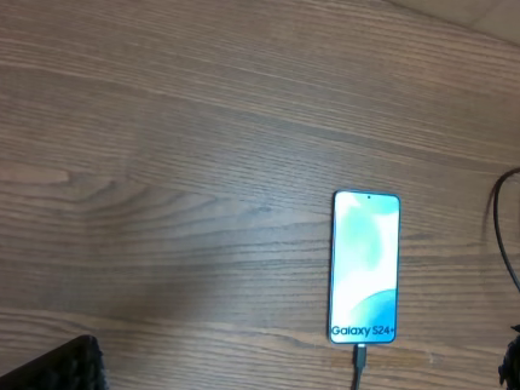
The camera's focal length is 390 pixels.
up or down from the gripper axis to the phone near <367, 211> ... down
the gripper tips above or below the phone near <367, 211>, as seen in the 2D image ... below
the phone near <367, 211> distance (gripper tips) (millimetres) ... 332
